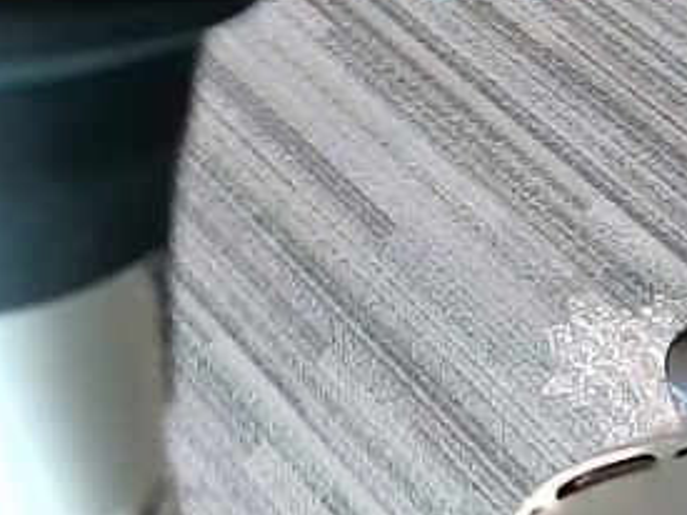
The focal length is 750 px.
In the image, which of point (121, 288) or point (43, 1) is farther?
point (121, 288)

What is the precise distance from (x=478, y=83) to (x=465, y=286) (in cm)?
17.2

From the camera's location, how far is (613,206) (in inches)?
22.36

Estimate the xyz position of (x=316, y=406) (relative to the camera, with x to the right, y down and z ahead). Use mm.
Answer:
(-19, 122, 664)

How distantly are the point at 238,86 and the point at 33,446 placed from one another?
2.061ft

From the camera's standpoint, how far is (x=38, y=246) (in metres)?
0.107

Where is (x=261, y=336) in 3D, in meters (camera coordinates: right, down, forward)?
(-0.068, 0.066, 0.691)

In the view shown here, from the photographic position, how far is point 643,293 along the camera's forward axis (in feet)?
1.820

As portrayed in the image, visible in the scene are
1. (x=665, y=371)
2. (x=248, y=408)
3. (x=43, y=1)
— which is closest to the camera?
(x=43, y=1)

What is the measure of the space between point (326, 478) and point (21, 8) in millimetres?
628

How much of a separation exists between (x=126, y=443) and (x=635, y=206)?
1.655 feet

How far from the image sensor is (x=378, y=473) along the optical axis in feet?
2.094

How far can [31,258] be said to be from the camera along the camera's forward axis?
0.108 m

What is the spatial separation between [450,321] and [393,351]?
5.5 centimetres

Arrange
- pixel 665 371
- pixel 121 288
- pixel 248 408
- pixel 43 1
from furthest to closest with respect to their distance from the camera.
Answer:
1. pixel 248 408
2. pixel 665 371
3. pixel 121 288
4. pixel 43 1

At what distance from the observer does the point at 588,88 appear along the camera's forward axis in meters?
0.582

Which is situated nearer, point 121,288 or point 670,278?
point 121,288

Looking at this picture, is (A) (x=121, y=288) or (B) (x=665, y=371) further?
(B) (x=665, y=371)

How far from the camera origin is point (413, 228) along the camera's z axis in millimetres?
639

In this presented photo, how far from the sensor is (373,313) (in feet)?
2.127

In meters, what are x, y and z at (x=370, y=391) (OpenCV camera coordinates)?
(0.025, 0.109, 0.645)

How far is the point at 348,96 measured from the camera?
0.675 metres
